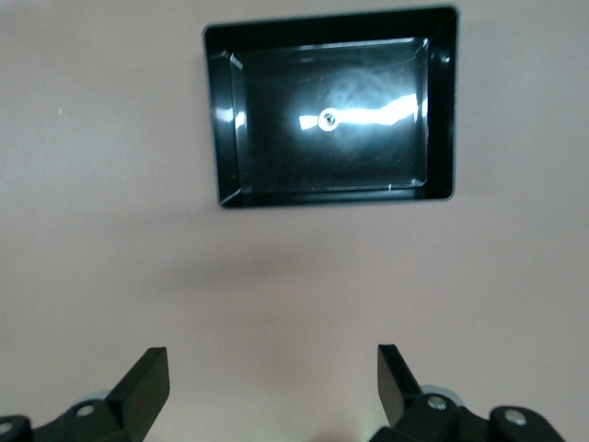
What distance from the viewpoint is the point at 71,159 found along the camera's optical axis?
1.998ft

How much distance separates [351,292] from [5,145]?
0.65 metres

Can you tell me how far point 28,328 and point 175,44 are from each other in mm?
603

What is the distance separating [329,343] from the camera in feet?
2.09

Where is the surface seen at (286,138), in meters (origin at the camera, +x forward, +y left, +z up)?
(0.573, 0.016, 0.135)

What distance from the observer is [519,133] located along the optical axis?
539mm

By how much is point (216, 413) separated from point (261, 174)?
0.47 metres

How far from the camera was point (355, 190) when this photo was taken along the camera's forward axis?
580 mm

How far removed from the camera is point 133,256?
63.7 cm

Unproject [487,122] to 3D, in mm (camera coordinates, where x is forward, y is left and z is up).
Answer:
(540, -291, 153)

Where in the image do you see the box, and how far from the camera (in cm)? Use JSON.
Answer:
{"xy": [329, 152], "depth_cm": 57.2}

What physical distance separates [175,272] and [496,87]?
0.60 metres

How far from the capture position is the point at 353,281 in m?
0.61

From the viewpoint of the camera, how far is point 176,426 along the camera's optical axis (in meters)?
0.70

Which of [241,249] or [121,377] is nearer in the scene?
[241,249]

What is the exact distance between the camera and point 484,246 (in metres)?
0.58

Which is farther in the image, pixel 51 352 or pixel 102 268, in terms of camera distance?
pixel 51 352

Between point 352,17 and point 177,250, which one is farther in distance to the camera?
point 177,250
